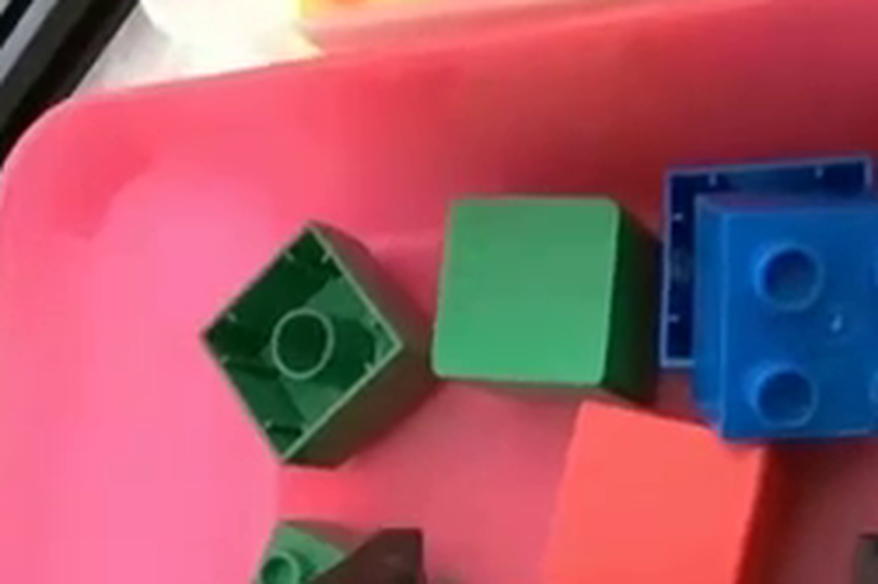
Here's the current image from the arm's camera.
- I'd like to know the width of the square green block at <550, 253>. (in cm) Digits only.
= 3.5
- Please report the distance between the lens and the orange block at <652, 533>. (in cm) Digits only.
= 16.6
